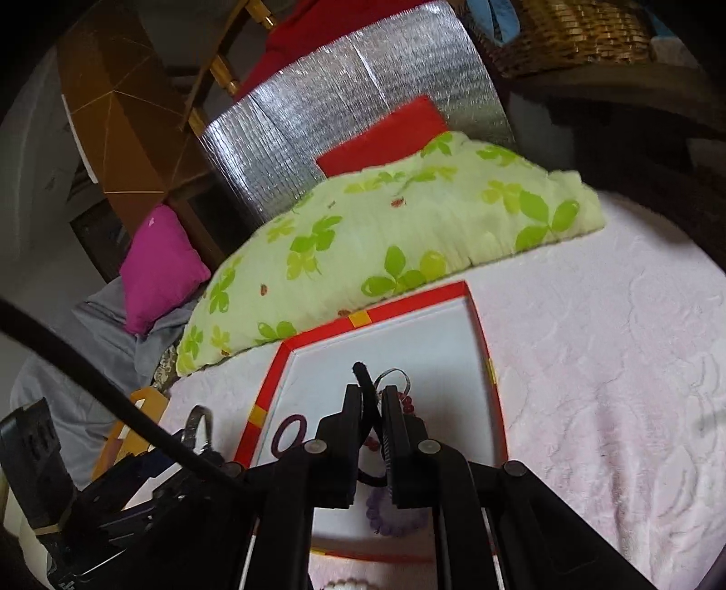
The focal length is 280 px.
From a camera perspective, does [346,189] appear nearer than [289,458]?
No

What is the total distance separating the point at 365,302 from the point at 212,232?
0.804m

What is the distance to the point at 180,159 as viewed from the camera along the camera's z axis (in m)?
0.760

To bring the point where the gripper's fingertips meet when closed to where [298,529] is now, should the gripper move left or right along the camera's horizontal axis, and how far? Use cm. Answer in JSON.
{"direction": "left", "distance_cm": 1.6}

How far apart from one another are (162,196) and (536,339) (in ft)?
3.659

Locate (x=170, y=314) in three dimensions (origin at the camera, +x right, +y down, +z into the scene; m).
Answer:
(-0.630, -0.017, 0.732)

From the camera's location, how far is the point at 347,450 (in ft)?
0.274

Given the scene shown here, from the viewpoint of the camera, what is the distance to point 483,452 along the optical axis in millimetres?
180

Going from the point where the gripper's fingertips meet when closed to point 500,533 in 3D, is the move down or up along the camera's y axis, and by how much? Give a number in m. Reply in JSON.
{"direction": "down", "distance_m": 0.021}

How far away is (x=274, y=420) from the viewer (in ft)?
1.031

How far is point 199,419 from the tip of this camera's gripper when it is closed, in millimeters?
147

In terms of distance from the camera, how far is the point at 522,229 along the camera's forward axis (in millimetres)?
304

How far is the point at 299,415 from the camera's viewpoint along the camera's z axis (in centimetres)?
29.6

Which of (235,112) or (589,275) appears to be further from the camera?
(235,112)

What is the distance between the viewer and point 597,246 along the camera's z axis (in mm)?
269

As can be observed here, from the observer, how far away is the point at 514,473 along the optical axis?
0.215 feet

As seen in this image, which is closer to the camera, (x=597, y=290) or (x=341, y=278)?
(x=597, y=290)

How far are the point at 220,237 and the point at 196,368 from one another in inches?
23.05

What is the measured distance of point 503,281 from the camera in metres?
0.313

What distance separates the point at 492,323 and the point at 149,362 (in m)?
0.826

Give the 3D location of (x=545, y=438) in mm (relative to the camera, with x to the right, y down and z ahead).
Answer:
(135, 90, 167)

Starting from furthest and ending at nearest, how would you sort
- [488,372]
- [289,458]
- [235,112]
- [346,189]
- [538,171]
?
1. [235,112]
2. [346,189]
3. [538,171]
4. [488,372]
5. [289,458]

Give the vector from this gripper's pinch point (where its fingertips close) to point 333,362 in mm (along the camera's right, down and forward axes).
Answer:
(-44, 16, 210)

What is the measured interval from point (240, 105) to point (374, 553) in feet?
3.746

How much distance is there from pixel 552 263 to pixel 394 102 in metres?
0.703

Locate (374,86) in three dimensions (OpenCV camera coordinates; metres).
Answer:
(0.020, -0.703, 0.623)

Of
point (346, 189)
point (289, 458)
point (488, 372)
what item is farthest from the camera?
point (346, 189)
